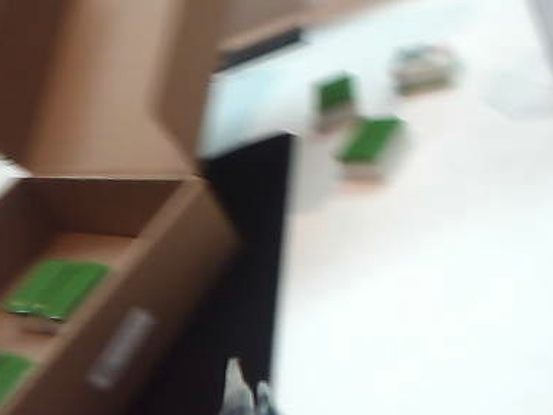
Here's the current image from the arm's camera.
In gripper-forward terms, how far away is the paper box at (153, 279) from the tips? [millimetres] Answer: The paper box at (153, 279) is 207mm ahead.
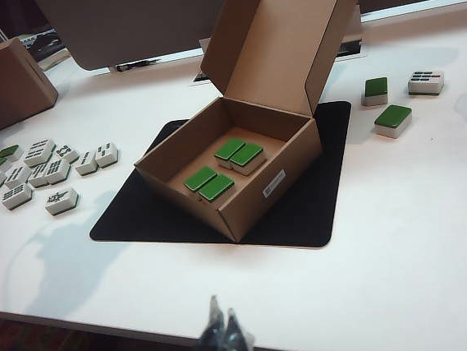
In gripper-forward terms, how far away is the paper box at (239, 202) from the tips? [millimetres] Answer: The paper box at (239, 202) is 293mm ahead.
